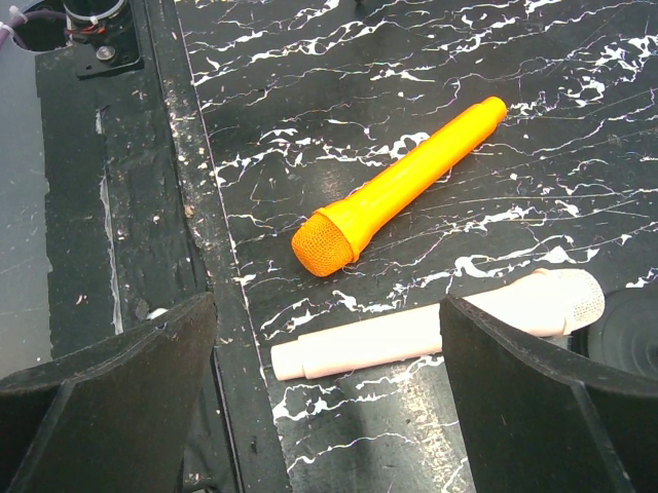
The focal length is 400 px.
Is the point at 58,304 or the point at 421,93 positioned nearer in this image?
the point at 58,304

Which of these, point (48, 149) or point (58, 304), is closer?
point (58, 304)

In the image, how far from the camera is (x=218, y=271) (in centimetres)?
33.8

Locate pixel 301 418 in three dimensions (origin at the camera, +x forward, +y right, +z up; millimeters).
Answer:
(287, -20, -120)

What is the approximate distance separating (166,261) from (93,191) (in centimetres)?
10.5

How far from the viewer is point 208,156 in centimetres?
38.3

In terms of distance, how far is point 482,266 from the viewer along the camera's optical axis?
32.8 centimetres

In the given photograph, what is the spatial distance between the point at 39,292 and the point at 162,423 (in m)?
0.301

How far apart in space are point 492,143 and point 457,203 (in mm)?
77

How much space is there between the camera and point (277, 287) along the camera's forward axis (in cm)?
32.6

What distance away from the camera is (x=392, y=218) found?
1.076 ft

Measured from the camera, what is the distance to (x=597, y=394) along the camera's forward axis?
6.1 cm

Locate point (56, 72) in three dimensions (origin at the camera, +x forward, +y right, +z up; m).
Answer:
(0.427, -0.294, 0.191)

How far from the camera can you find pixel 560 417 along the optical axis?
70mm

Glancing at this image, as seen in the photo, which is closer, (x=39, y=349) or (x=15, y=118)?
(x=39, y=349)

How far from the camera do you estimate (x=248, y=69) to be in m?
0.422

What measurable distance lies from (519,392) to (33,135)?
47.8cm

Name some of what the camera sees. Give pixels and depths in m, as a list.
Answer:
- orange microphone [401,185]: 0.320 m
- peach microphone [411,333]: 0.278 m
